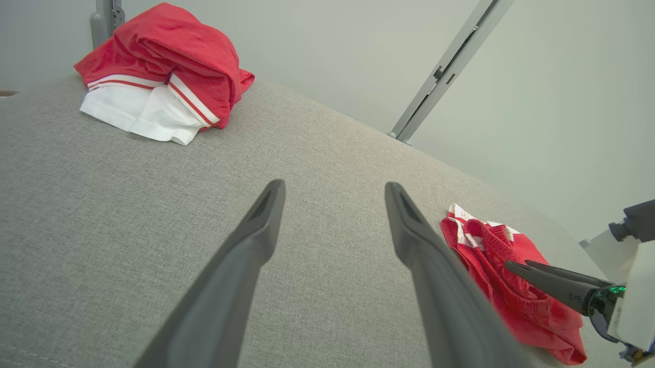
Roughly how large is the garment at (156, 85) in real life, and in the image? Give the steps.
True size ≈ 13.8 cm
Endpoints: (129, 131), (196, 19)
Apparent size = √((196 - 129)² + (131 - 19)²) = 131 px
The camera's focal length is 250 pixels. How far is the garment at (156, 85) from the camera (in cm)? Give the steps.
Depth = focal length × true size / apparent size = 250 × 13.8 / 131 = 26.3 cm
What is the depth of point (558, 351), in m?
0.275
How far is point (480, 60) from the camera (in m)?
0.735
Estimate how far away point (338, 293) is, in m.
0.232
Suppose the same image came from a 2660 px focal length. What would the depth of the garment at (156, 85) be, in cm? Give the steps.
Depth = focal length × true size / apparent size = 2660 × 13.8 / 131 = 280.2 cm
